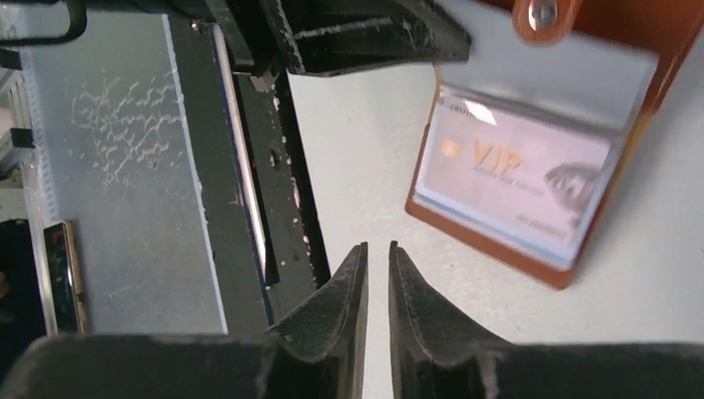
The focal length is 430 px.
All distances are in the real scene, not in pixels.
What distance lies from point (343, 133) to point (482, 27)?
145mm

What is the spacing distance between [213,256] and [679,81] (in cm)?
36.9

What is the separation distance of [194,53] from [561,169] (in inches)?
13.60

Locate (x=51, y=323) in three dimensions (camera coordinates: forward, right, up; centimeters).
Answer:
(63.1, -42.2, -17.5)

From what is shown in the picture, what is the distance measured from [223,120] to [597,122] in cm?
30.2

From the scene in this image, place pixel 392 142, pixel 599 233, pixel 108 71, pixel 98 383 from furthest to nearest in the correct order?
pixel 108 71 → pixel 392 142 → pixel 599 233 → pixel 98 383

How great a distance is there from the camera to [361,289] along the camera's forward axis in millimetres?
106

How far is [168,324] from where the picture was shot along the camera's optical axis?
0.464 metres

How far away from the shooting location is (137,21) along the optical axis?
47.2 cm

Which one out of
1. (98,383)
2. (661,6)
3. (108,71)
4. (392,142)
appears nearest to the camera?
(98,383)

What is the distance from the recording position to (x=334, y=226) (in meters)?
0.321

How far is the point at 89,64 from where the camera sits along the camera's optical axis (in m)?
0.546

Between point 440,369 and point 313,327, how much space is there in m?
0.045

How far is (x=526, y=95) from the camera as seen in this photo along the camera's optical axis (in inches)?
7.67

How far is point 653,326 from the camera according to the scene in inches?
7.77

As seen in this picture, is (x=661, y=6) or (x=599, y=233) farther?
(x=599, y=233)

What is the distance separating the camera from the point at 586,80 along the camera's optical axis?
17.4cm

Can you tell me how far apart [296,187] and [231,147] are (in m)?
0.081

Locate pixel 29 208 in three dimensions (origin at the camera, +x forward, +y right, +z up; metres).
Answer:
(0.704, -0.501, -0.014)

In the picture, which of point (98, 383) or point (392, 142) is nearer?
point (98, 383)

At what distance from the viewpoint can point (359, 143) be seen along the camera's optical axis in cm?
30.4

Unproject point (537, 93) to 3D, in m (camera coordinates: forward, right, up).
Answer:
(0.191, 0.084, 0.048)

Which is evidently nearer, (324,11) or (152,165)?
(324,11)
